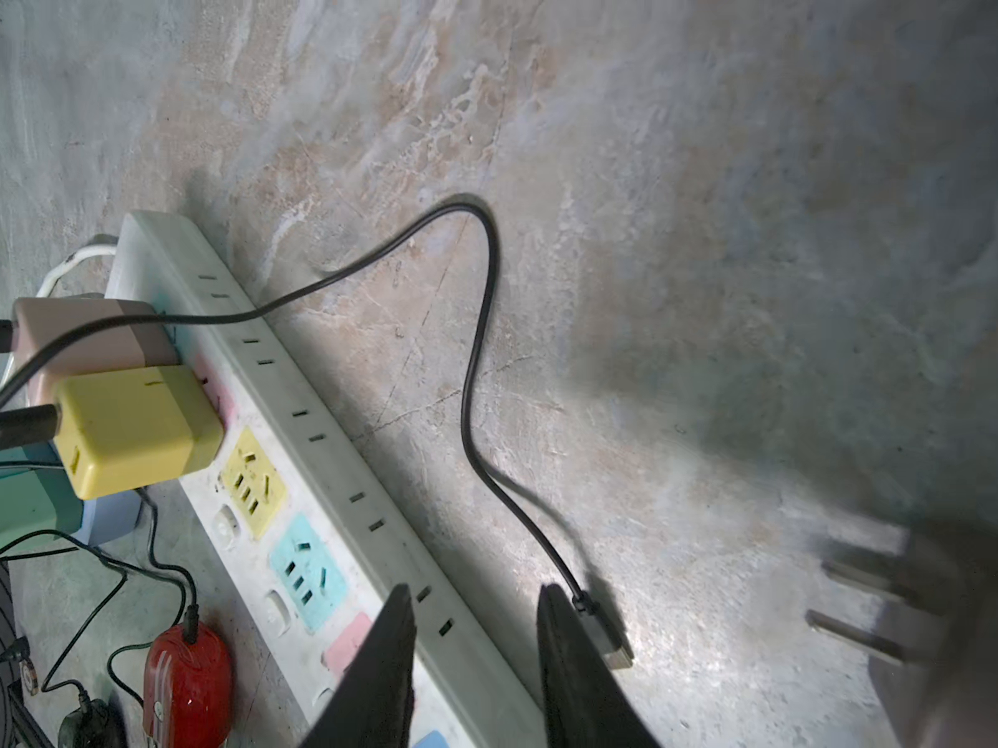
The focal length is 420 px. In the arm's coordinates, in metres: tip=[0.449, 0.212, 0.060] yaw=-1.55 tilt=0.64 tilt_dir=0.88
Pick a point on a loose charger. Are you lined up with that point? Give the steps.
Loose charger: at (960, 629)
Where the gripper would land, going straight down: (548, 522)
Offset right in the image ≈ 0.087 m
Offset up in the image ≈ 0.006 m (measured in the arm's xy plane; from this camera angle, the point appears below the landing spot)
Image right, in the arm's axes = (cos(yaw), sin(yaw)) = (cos(-1.55), sin(-1.55)) = (0.021, -1.000)
Image up, in the arm's axes = (-sin(yaw), cos(yaw)) = (1.000, 0.021)
Move = offset right * image right + offset up * image up = 0.087 * (0.021, -1.000) + 0.006 * (1.000, 0.021) = (0.008, -0.087) m
Goal = tip + move = (0.449, 0.212) + (0.008, -0.087) = (0.457, 0.125) m
Distance to move = sqrt(0.008^2 + (-0.087)^2) = 0.087 m
Lined up (within 0.02 m)? 0.087 >= 0.02, so no
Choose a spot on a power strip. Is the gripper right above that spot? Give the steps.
Power strip: at (312, 454)
Where the gripper would land, going straight down: (548, 522)
Offset right in the image ≈ -0.089 m
Offset up in the image ≈ 0.015 m
Image right, in the arm's axes = (cos(yaw), sin(yaw)) = (cos(-1.55), sin(-1.55)) = (0.021, -1.000)
Image up, in the arm's axes = (-sin(yaw), cos(yaw)) = (1.000, 0.021)
Move = offset right * image right + offset up * image up = -0.089 * (0.021, -1.000) + 0.015 * (1.000, 0.021) = (0.013, 0.089) m
Goal = tip + move = (0.449, 0.212) + (0.013, 0.089) = (0.462, 0.301) m
Distance to move = sqrt(0.013^2 + 0.089^2) = 0.090 m
Lined up (within 0.02 m)? 0.090 >= 0.02, so no
